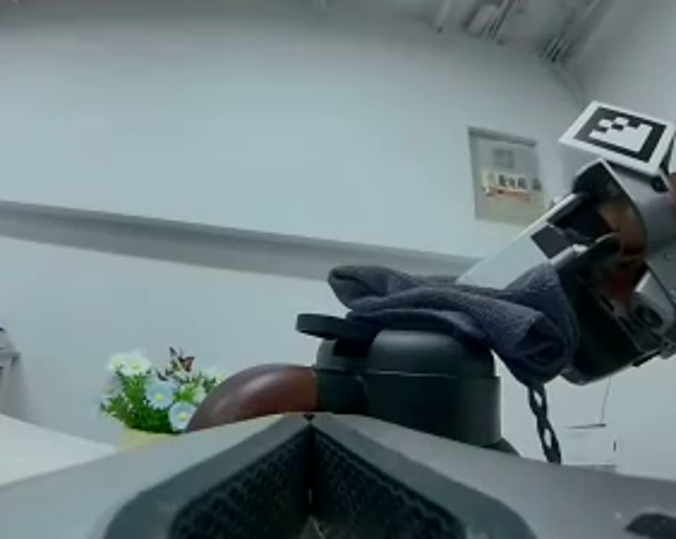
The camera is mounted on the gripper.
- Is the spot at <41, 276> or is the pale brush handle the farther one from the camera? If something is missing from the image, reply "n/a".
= n/a
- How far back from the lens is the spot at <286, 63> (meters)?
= 1.87
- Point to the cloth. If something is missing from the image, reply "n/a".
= <473, 307>
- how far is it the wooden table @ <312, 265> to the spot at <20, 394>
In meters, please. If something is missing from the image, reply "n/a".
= n/a
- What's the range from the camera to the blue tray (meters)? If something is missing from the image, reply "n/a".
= n/a
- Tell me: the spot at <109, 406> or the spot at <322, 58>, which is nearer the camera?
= spot at <109, 406>
